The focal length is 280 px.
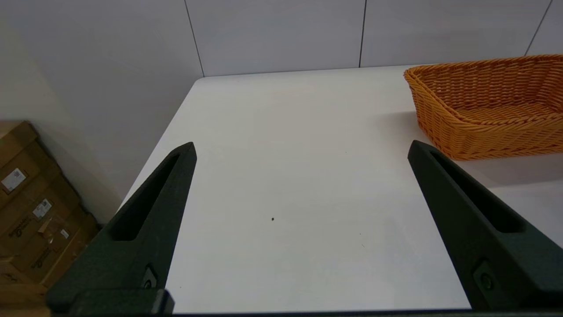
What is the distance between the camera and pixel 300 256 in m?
0.32

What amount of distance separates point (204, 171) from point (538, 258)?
0.42m

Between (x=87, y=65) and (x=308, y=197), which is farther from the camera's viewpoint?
(x=87, y=65)

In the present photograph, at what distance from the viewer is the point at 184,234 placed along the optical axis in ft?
1.16

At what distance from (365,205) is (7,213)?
90.6 cm

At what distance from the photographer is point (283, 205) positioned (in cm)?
38.1

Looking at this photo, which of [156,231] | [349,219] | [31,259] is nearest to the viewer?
[156,231]

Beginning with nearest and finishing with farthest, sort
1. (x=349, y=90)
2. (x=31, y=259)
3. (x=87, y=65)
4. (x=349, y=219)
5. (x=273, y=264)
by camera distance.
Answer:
(x=273, y=264) → (x=349, y=219) → (x=349, y=90) → (x=87, y=65) → (x=31, y=259)

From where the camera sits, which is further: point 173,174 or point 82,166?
point 82,166

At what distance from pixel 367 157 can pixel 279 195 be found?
0.514ft

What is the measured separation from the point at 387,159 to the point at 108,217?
1.03 meters

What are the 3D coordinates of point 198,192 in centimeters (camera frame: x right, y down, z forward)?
(-12.6, 4.3, 40.8)

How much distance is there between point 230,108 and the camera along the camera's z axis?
0.58m

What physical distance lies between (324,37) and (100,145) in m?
0.70

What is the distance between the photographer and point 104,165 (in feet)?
2.88

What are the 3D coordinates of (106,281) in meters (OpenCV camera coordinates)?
(-0.040, 0.027, 0.063)

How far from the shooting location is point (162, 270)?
83 mm

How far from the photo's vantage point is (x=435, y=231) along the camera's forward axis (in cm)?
34.0

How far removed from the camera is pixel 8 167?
73.2 cm

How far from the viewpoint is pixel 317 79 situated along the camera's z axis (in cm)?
66.7

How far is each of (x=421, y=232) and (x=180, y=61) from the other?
2.058 ft

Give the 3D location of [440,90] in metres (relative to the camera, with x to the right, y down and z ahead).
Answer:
(0.276, -0.128, 0.505)

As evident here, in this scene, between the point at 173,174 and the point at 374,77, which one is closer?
the point at 173,174
